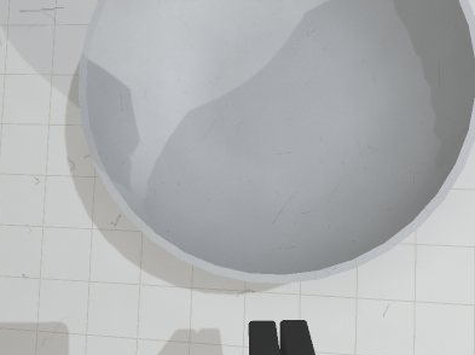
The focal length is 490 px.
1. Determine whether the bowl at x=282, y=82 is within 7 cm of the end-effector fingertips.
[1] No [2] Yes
[1] No
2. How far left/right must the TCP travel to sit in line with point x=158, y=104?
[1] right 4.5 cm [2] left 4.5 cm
[2] left 4.5 cm
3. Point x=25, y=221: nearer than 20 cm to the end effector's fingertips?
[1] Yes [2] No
[1] Yes
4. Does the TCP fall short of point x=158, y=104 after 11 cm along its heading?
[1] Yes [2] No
[2] No
